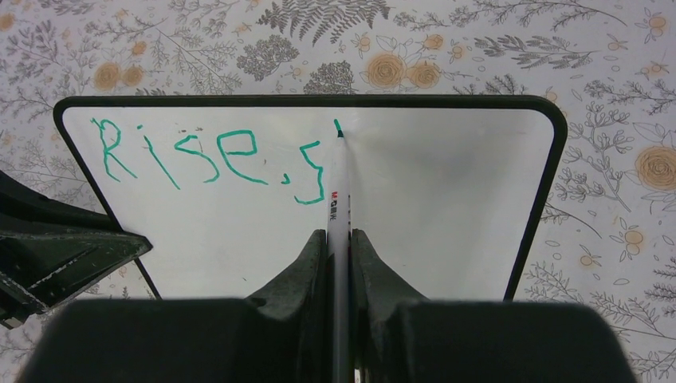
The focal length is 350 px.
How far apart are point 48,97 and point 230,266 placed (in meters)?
0.401

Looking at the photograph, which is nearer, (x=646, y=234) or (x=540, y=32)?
(x=646, y=234)

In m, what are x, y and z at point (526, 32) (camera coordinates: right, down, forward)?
(0.184, -0.162, 0.339)

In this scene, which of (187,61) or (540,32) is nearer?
(540,32)

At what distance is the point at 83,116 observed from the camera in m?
0.213

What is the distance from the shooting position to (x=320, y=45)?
1.262ft

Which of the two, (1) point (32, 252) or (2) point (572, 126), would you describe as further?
(2) point (572, 126)

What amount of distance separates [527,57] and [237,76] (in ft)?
1.014

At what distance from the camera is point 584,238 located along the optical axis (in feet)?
0.964

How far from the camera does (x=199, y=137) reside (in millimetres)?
206

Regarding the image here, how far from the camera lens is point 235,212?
0.237m

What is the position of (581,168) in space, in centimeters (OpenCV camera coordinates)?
(21.5, -2.4, 30.5)

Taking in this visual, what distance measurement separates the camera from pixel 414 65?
0.357 metres

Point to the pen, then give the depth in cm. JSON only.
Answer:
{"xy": [336, 179], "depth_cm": 16.5}

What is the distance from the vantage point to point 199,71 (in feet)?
1.352

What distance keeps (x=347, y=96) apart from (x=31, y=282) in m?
0.261

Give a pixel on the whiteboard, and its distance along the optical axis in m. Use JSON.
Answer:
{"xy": [447, 184], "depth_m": 0.196}

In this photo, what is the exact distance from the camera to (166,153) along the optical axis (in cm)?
21.8

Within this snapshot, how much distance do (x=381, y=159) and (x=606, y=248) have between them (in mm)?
233
